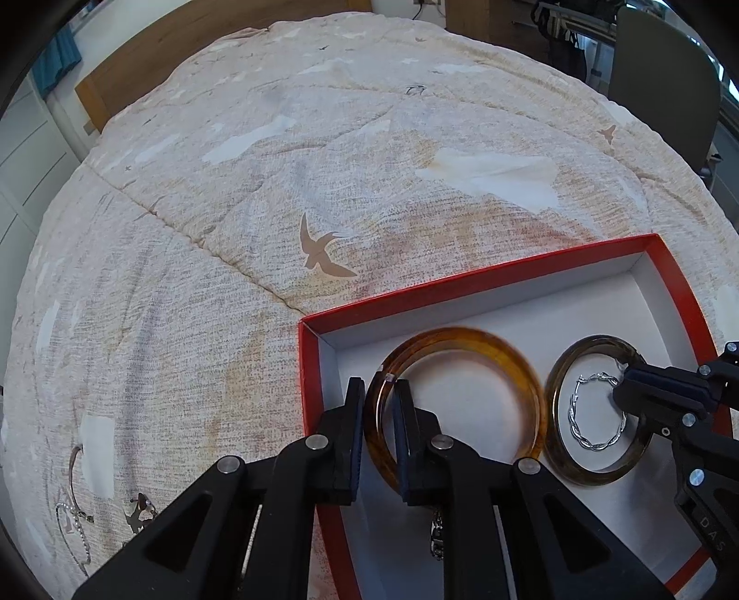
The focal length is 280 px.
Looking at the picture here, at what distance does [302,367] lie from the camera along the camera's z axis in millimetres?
100

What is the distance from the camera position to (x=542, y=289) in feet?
0.40

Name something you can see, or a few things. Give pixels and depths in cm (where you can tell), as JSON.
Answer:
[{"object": "grey chair", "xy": [660, 78]}, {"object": "thin silver chain", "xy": [74, 521]}, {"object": "amber bangle", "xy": [508, 355]}, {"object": "wooden headboard", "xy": [161, 50]}, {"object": "beige quilt", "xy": [276, 161], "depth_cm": 21.2}, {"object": "red box", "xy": [308, 364], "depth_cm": 10.4}]

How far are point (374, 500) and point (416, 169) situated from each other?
0.652 feet

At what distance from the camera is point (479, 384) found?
0.379 ft

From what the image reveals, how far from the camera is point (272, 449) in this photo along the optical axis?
4.28 inches

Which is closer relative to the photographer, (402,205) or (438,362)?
(438,362)

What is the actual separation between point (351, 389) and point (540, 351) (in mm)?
89

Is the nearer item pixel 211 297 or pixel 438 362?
pixel 438 362

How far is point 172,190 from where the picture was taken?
0.23 metres

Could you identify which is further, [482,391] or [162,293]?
[162,293]

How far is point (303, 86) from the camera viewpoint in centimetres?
32.8

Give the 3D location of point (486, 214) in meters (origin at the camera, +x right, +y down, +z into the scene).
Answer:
(0.063, -0.057, 0.147)

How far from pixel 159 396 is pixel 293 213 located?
0.14 metres

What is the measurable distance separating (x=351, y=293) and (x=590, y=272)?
127 mm

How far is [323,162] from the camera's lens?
0.20 m

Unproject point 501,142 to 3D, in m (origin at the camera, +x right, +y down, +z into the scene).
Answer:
(0.106, -0.145, 0.191)

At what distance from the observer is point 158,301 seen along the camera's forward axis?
0.510 feet
